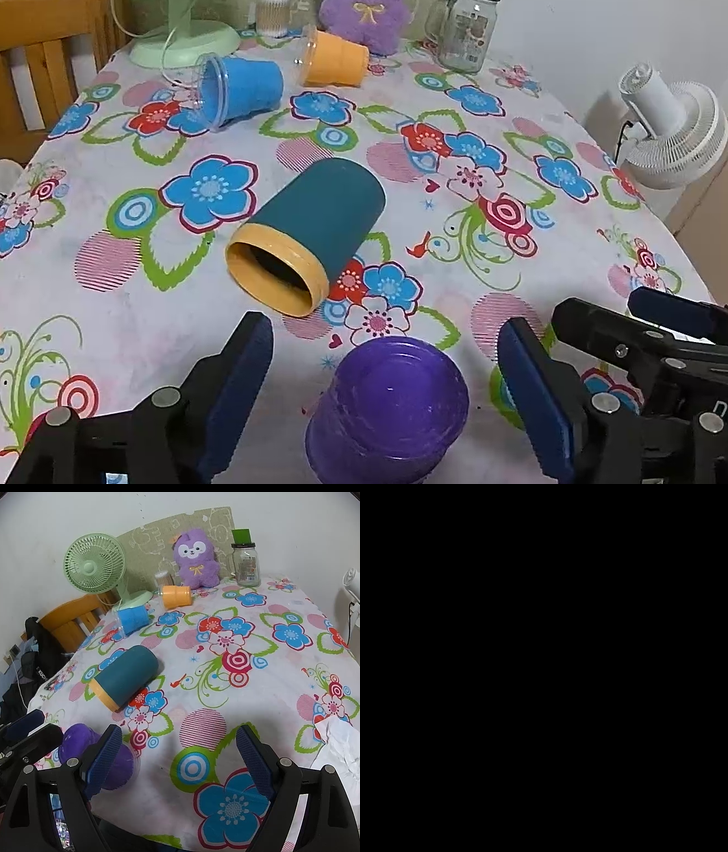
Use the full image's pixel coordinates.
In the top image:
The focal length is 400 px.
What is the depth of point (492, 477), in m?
0.18
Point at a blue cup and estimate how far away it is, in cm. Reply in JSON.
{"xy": [242, 89], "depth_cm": 35.6}
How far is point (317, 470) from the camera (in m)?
0.16
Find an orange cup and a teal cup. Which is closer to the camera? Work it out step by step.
Orange cup: at (331, 61), depth ≈ 44.2 cm
Teal cup: at (307, 235), depth ≈ 22.1 cm
Depths: 22.1 < 44.2
Answer: teal cup
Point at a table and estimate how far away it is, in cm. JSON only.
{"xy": [117, 333], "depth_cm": 20.2}
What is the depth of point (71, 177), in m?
0.29
